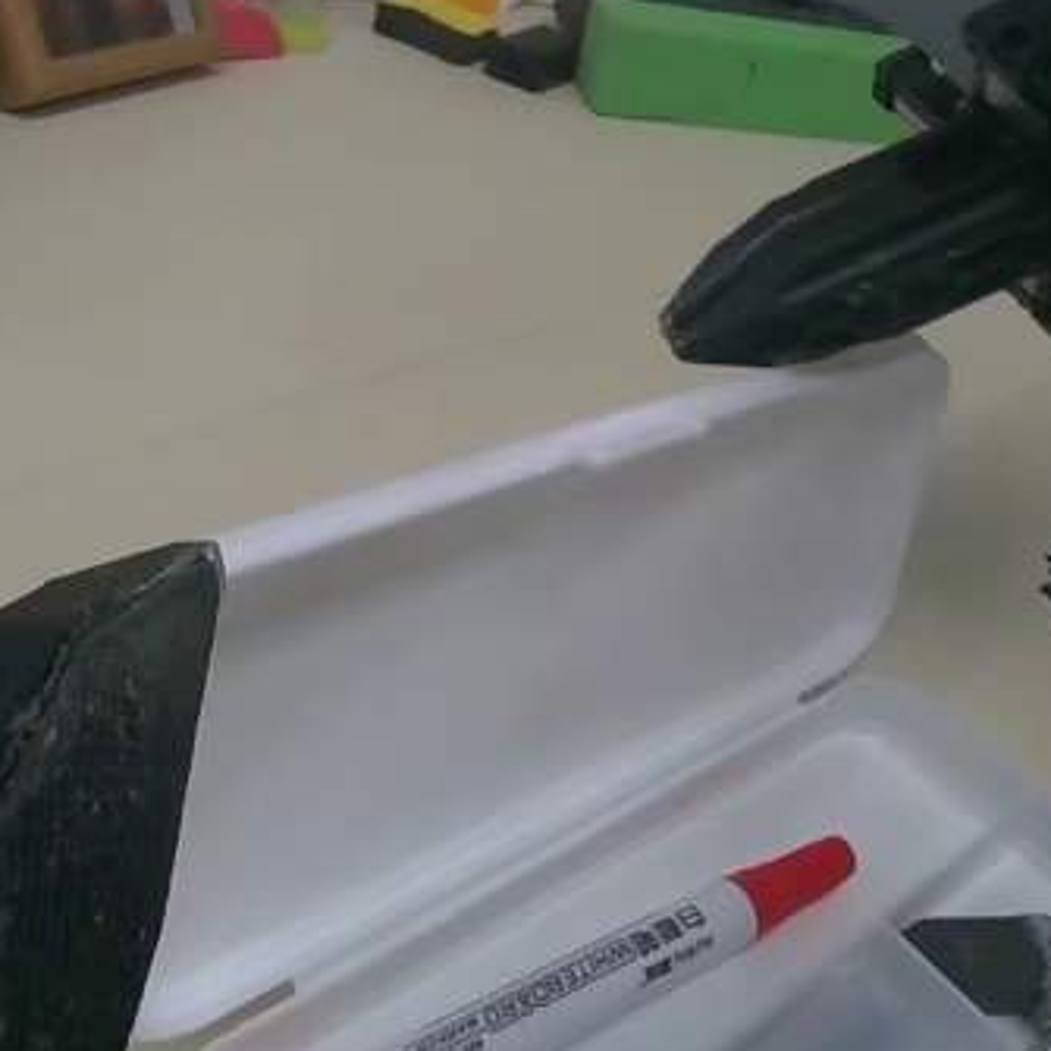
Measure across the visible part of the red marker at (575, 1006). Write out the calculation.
True span ≈ 1.4 cm
Edge pixels: (553, 965), (590, 1034)
Span in pixels = sqrt((590 - 553)^2 + (1034 - 965)^2) = 78 px
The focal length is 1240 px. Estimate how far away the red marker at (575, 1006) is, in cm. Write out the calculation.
Depth = focal length * true span / span in pixels = 1240 * 1.4 / 78 = 22.3 cm
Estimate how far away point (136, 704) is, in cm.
8.2
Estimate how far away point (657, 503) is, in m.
0.233
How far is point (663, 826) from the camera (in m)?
0.269
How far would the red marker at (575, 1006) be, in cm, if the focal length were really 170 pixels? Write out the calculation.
Depth = focal length * true span / span in pixels = 170 * 1.4 / 78 = 3.1 cm
